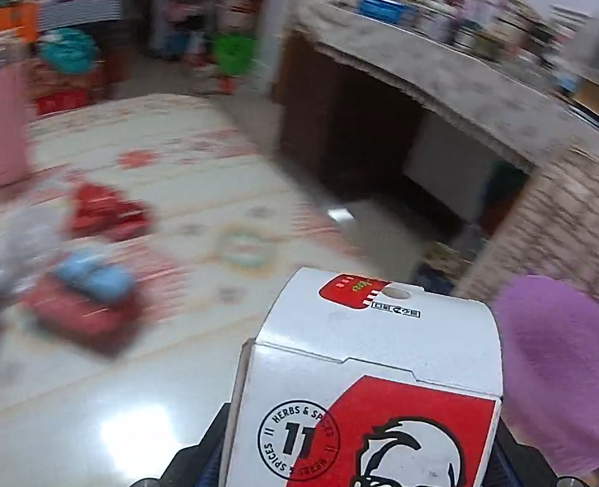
Of the point at column 35, row 205 and the point at column 251, row 311, which lies nearer to the camera?
a) the point at column 35, row 205
b) the point at column 251, row 311
Answer: b) the point at column 251, row 311
Which is farther from the spot the photo was taken from, the point at column 511, row 149 or the point at column 126, row 43?
a) the point at column 511, row 149
b) the point at column 126, row 43
Answer: b) the point at column 126, row 43
Checking: how far is the point at column 35, row 205 from the point at column 403, row 119?
a) 159.1 centimetres
b) 48.2 centimetres
c) 87.5 centimetres
Answer: a) 159.1 centimetres
Where along the depth axis is the point at column 403, row 119, counting from the camera?
a) 97.4 centimetres
b) 166.9 centimetres
Answer: b) 166.9 centimetres
For this image, determine the depth of the point at column 457, row 342.
a) 8.7 centimetres
b) 14.5 centimetres
c) 40.6 centimetres
d) 24.2 centimetres
Answer: a) 8.7 centimetres
